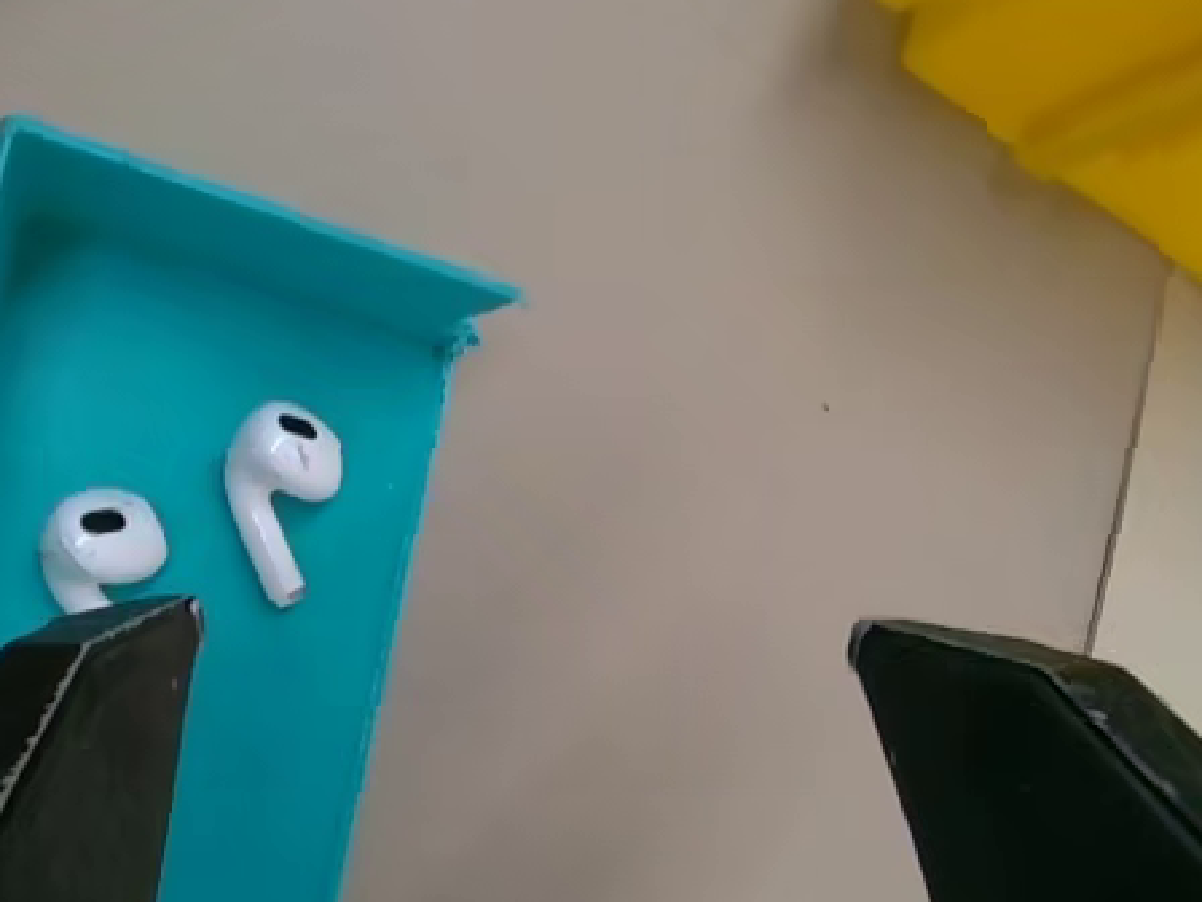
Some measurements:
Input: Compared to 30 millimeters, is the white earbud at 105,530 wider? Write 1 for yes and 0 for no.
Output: 0
